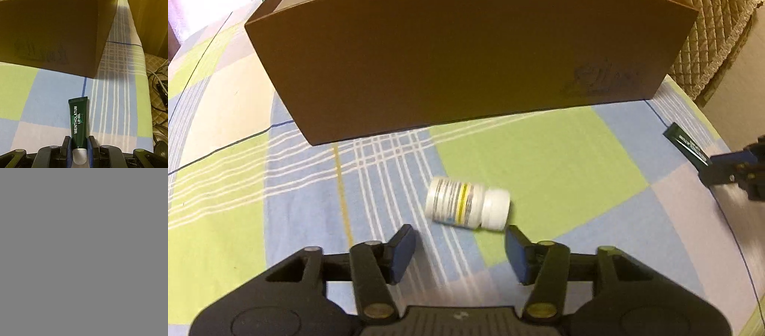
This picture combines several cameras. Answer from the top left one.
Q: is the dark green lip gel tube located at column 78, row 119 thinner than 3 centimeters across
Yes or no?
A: Yes
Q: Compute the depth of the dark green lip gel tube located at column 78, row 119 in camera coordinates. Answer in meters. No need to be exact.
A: 0.17 meters
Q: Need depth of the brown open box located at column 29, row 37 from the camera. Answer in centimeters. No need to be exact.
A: 18 centimeters
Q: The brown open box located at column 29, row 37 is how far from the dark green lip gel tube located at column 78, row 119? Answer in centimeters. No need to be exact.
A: 12 centimeters
